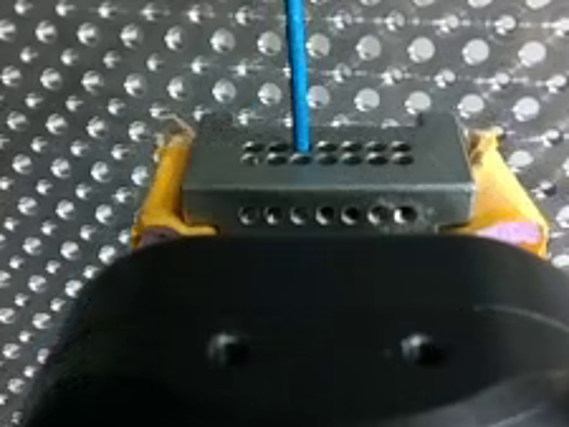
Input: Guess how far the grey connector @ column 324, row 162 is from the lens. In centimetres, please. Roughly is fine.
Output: Its depth is about 12 cm.
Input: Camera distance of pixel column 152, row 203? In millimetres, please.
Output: 118 mm.
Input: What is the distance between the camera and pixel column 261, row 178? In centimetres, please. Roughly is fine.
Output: Maybe 11 cm.
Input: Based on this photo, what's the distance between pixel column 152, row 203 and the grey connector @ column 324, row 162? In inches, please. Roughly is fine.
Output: roughly 1 in
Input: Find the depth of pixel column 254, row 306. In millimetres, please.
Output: Depth: 78 mm.
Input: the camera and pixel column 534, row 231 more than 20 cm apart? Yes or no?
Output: No
